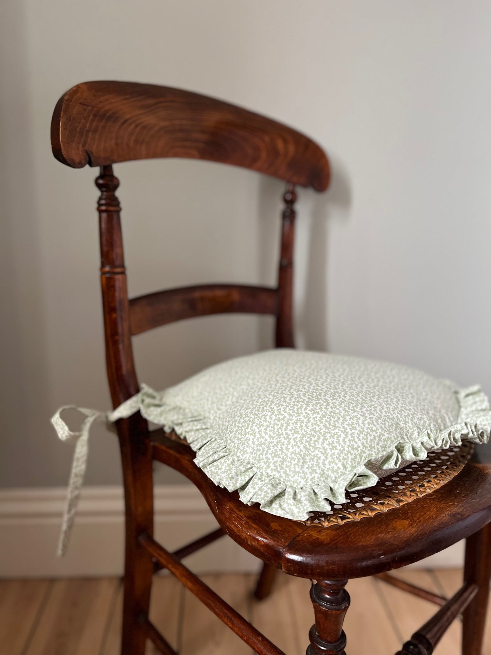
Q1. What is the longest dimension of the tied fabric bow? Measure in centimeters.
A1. around 24.9 cm

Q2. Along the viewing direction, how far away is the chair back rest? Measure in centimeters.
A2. Around 86.0 cm.

